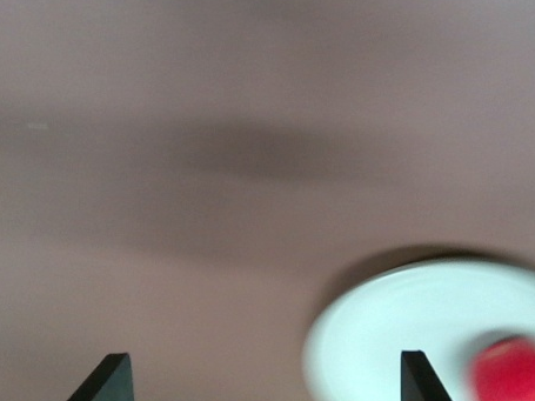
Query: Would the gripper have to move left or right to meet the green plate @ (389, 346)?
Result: From what I can see, right.
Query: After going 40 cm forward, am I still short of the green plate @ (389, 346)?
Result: No.
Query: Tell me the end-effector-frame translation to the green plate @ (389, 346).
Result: It's 9.1 cm right, 9.5 cm down and 21.0 cm forward in the gripper's frame.
